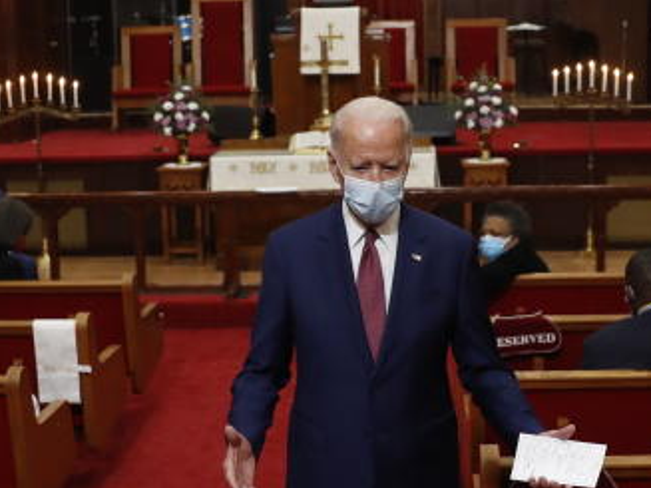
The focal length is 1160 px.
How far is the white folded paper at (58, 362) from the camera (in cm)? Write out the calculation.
Endpoints: (55, 318), (63, 403)
Actual span: about 31.1 cm
Apparent span = sqrt((63 - 55)^2 + (403 - 318)^2) = 85 px
Distance = focal length * actual span / apparent span = 1160 * 31.1 / 85 = 424.4 cm
